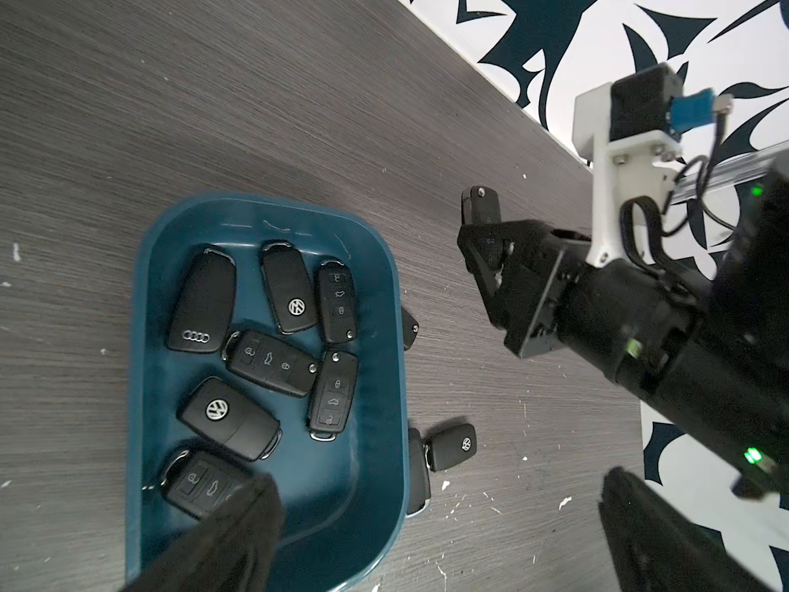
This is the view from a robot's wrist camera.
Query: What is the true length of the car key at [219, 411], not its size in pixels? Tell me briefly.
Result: Measured along its longest side, the car key at [219, 411] is about 66 mm.
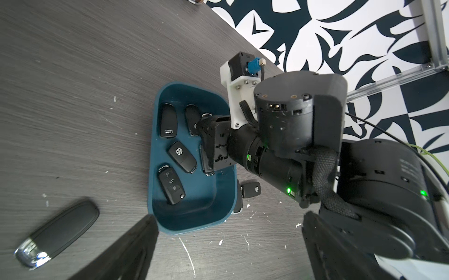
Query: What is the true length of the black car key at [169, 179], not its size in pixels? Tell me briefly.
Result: Measured along its longest side, the black car key at [169, 179] is about 70 mm.
